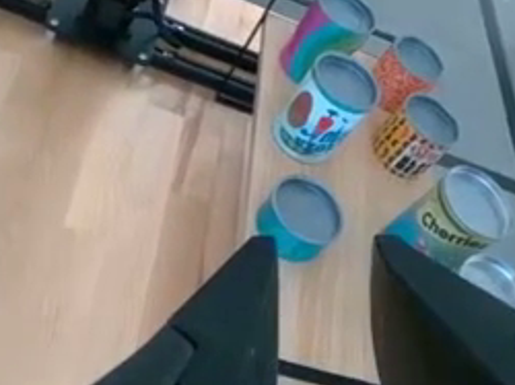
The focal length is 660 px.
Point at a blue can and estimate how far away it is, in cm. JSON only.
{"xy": [301, 211], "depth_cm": 53.4}
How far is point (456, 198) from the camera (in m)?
0.524
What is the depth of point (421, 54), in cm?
69.4
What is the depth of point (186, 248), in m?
0.682
